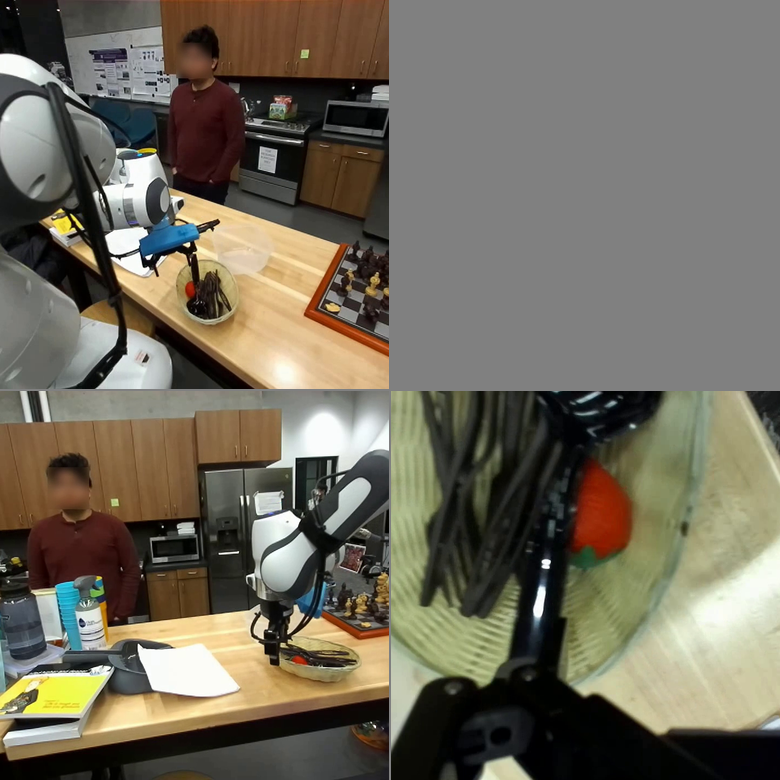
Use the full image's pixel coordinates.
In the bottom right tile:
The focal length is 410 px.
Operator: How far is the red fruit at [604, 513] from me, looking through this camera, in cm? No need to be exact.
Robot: 18
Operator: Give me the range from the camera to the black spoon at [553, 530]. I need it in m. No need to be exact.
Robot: 0.18
